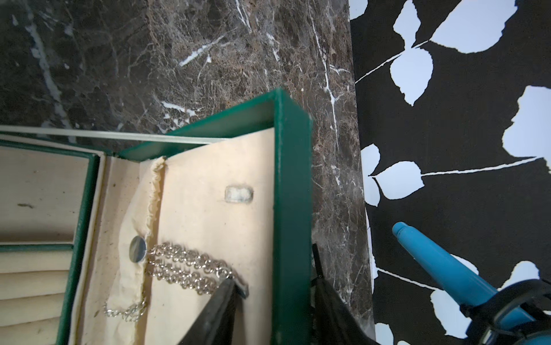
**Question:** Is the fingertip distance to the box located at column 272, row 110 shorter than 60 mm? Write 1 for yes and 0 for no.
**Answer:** 0

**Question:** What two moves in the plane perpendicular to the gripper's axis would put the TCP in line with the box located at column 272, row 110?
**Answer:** 1 mm left, 75 mm up

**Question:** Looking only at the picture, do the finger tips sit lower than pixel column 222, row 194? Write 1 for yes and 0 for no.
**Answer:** 1

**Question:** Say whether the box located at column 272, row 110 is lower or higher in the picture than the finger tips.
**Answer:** higher

